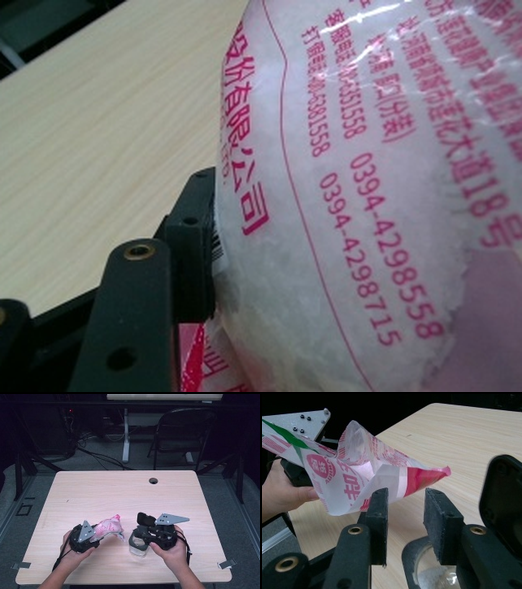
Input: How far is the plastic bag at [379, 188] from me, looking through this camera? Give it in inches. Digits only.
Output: 2
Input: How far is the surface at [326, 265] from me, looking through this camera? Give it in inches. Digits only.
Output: 2
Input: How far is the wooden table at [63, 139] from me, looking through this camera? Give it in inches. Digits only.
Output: 12
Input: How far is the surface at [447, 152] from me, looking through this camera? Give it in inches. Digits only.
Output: 2
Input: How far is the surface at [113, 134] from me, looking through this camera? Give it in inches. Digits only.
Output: 11
